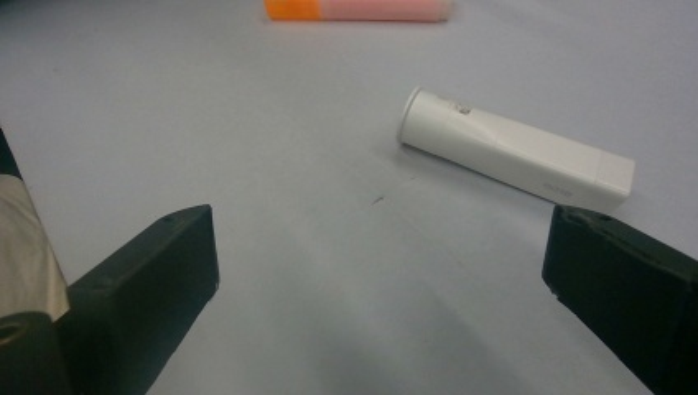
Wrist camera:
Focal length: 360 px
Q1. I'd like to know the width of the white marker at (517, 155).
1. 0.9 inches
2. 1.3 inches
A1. 1. 0.9 inches

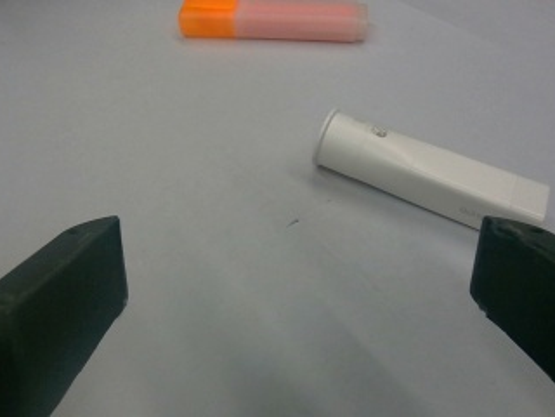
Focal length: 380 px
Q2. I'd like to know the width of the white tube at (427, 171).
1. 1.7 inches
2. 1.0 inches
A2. 2. 1.0 inches

